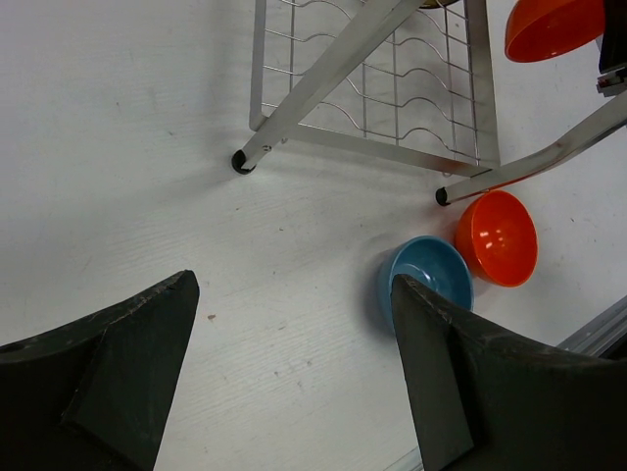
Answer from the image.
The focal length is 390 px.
tool tip to the dish rack located at (384, 78) along axis	368 mm
the blue bowl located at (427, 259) left/right of gripper	Right
the dish rack located at (384, 78) left/right of gripper	Right
